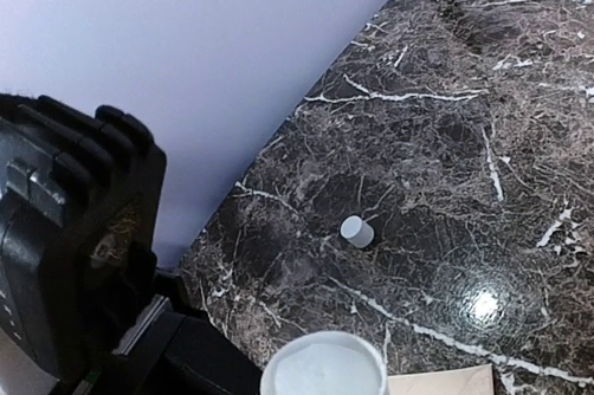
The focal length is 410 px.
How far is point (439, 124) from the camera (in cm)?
40.2
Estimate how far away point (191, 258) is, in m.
0.548
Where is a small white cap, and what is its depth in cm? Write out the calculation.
Position in the image: (357, 232)
Edges: (344, 220), (370, 242)
Apparent size = sqrt((370 - 344)^2 + (242 - 220)^2) = 34 px
Actual size ≈ 3.2 cm
Depth = focal length * actual size / apparent size = 410 * 3.2 / 34 = 38.6 cm
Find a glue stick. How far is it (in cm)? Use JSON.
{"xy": [324, 388], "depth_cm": 6.3}
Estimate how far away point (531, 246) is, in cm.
28.5
